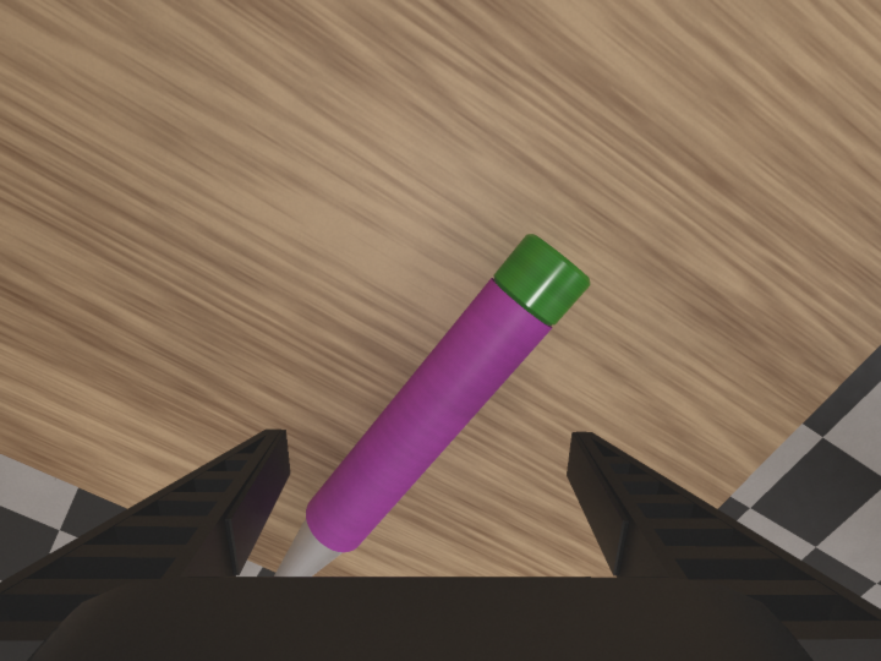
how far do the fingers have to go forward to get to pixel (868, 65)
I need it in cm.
1.6
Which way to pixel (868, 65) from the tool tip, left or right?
right
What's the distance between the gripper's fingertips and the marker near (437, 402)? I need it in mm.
15
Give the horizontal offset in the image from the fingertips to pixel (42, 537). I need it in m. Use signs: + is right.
-0.122
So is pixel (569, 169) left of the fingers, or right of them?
right
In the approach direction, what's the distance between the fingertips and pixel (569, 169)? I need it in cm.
1.6
